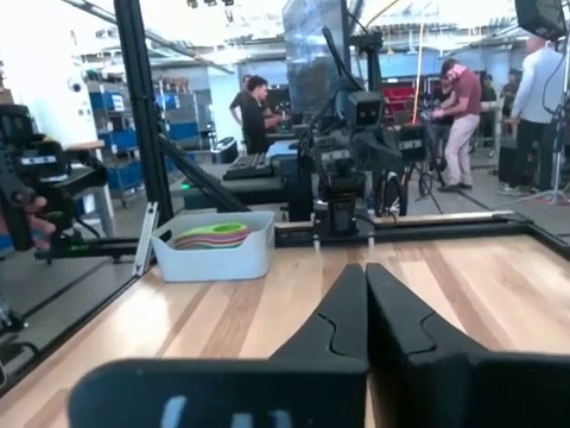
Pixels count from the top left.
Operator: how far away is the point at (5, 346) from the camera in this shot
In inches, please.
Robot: That's 17.3 in.
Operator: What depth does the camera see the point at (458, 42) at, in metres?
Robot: It's roughly 4.575 m from the lens.
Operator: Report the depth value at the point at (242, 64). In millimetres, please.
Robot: Close to 4762 mm.
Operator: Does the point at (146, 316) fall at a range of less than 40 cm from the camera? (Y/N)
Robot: N
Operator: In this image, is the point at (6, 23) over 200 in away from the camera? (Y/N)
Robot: N
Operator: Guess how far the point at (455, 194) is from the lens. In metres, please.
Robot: Roughly 4.363 m.
